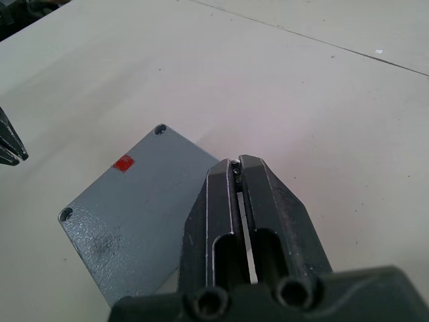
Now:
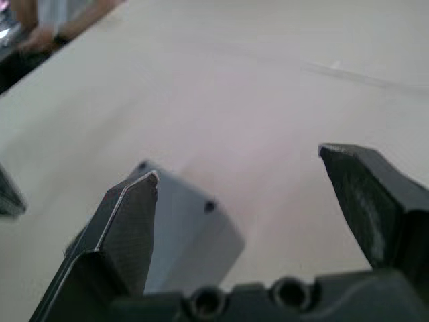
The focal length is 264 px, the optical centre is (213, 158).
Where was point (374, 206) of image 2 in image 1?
on the gripper
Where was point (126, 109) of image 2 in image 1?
[135, 87]
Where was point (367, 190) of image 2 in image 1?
on the gripper
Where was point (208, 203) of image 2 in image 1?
moved
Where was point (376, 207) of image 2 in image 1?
on the gripper
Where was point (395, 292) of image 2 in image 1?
on the gripper
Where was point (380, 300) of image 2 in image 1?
on the gripper
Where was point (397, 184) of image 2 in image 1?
on the gripper
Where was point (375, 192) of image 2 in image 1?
on the gripper
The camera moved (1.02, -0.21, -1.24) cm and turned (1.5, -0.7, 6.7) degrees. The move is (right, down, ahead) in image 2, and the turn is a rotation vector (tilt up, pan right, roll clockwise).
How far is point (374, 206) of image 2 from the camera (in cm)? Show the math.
Same point in image 1: it moves with the camera, so can't triangulate
Estimated depth ≈ 6.6 cm
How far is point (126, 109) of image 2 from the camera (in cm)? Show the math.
Same point in image 1: (135, 87)
Lens distortion: small
Without the rotation = (135, 87) rotated by (-1.5, 0.7, -6.7) degrees = (132, 104)
Disparity in x = 132 - 126 = 6 px, too small to triangulate
Estimated depth ≈ 30.9 cm
